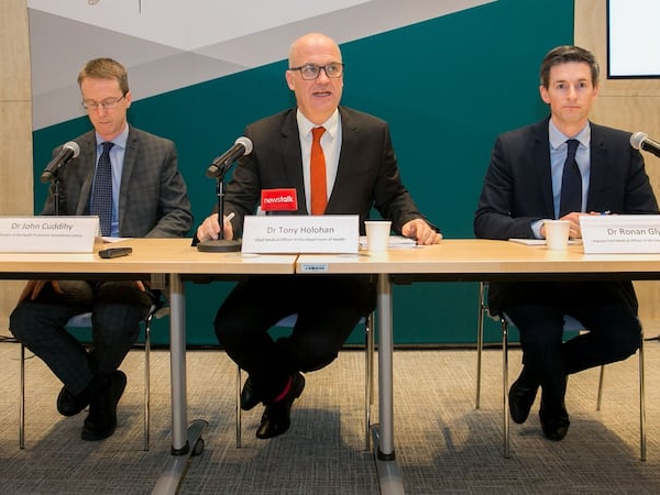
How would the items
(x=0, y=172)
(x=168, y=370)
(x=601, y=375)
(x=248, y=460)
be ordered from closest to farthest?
(x=248, y=460) < (x=601, y=375) < (x=168, y=370) < (x=0, y=172)

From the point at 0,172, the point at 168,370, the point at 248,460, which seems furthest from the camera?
the point at 0,172

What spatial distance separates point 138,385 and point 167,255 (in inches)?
62.6

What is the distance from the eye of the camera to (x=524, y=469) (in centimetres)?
225

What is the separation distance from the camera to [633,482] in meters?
2.15

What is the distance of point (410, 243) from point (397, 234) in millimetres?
602

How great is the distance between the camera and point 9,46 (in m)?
4.17

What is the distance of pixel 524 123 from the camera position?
13.1 ft

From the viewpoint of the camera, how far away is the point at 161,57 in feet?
13.1

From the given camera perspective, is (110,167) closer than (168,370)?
Yes

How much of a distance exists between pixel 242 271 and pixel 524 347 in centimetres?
112

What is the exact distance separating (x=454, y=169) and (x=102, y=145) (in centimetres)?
204

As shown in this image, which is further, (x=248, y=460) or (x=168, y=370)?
(x=168, y=370)

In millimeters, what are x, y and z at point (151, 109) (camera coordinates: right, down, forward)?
(-1059, -817, 3992)

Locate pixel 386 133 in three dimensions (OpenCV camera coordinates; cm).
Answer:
(22, -45, 267)

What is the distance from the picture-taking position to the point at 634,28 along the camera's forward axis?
3351 mm

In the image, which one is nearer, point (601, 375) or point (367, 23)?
point (601, 375)

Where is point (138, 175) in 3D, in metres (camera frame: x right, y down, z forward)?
(-0.81, -0.30, 2.85)

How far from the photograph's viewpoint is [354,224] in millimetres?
1801

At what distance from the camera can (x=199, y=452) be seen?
2355mm

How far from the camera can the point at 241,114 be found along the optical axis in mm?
3972

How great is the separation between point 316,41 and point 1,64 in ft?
8.72

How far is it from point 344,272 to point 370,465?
92 centimetres
